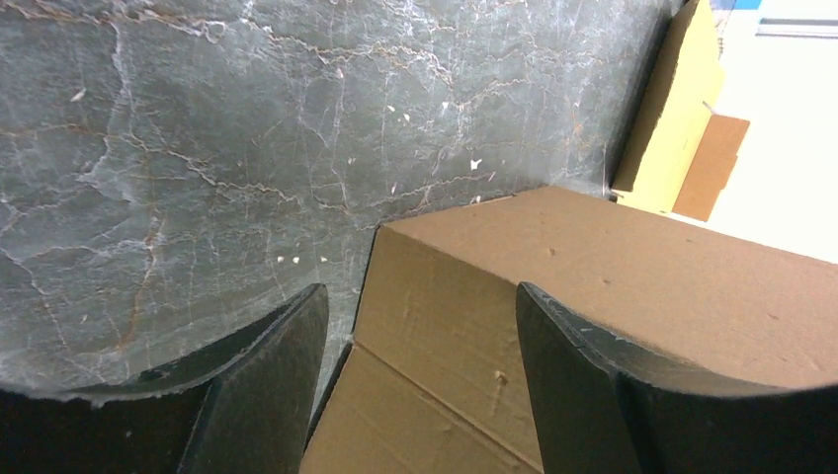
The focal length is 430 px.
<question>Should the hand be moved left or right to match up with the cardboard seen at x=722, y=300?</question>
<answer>Right.</answer>
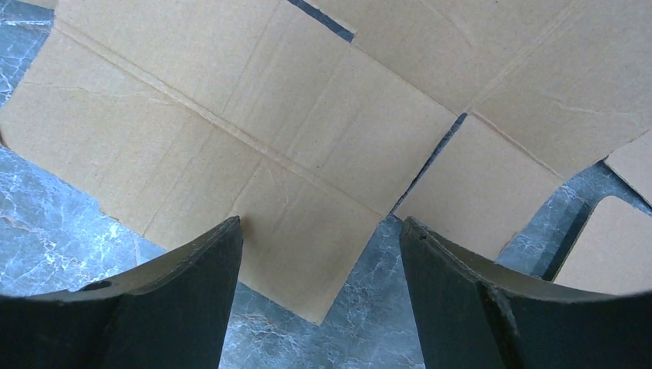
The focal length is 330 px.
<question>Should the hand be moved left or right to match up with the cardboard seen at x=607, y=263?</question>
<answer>Right.</answer>
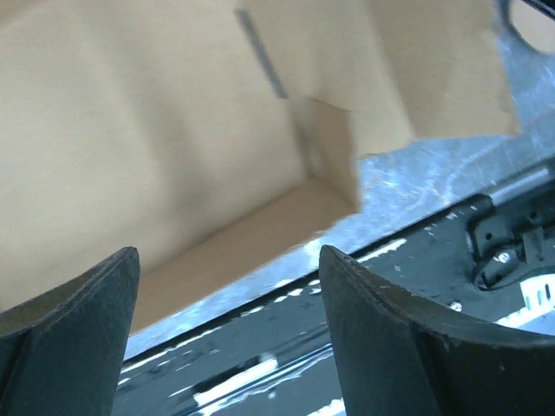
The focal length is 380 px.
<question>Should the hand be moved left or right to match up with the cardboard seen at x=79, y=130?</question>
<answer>Left.</answer>
